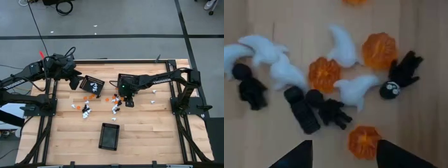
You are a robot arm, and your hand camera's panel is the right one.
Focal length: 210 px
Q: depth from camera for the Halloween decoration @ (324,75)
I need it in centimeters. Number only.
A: 14.0
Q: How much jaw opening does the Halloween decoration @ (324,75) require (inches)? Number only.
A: 0.8
